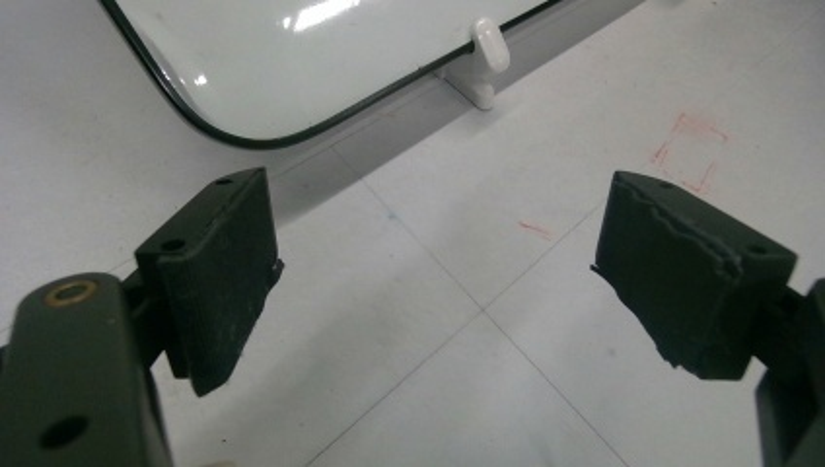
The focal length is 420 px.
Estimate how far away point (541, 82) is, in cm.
21.4
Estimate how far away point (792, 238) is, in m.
0.184
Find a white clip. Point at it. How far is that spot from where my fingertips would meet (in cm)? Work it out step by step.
Where the fingertips would meet: pixel (431, 215), depth ≈ 10.8 cm
White clip: pixel (467, 72), depth ≈ 18.9 cm
Forward = object depth - fingertip depth = 18.9 - 10.8 = 8.1 cm
Right of the fingertips ≈ 2.0 cm
Down from the fingertips ≈ -6.8 cm
Total distance = sqrt(forward^2 + right^2 + down^2) = sqrt(8.1^2 + 2.0^2 + (-6.8)^2) = 10.8 cm
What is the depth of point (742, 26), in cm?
25.8
